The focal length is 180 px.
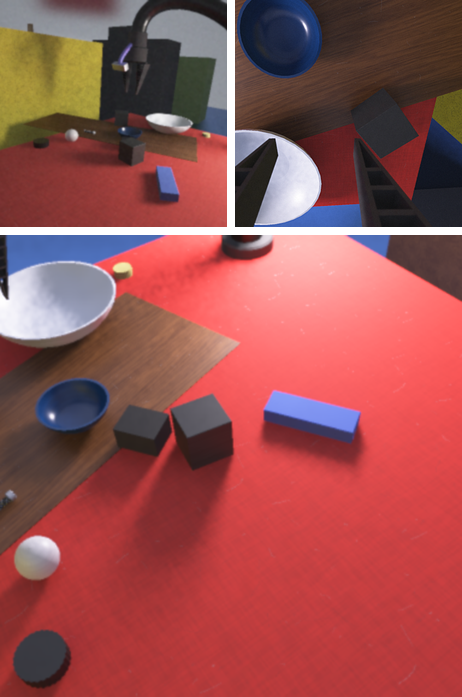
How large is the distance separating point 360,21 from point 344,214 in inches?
56.22

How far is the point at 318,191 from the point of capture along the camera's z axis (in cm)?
27.8

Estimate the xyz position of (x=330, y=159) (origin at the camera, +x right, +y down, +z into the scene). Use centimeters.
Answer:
(-3.2, 8.0, 31.5)

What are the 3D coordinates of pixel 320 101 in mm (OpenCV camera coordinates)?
(-41, -17, 263)

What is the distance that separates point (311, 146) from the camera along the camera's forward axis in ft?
0.98

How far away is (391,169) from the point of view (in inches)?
13.42

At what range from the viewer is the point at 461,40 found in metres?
0.25

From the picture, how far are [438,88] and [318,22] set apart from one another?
0.633 feet

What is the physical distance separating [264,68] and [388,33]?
0.16m

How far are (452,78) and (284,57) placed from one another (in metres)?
0.24

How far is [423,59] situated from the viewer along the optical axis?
25.3 cm

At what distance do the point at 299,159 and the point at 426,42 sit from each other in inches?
9.93

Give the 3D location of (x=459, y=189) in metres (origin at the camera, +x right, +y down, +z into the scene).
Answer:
(0.775, 0.531, 1.320)

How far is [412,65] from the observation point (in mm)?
255

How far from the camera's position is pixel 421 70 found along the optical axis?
0.26 m

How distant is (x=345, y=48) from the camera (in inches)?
9.22

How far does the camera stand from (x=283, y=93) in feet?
0.82
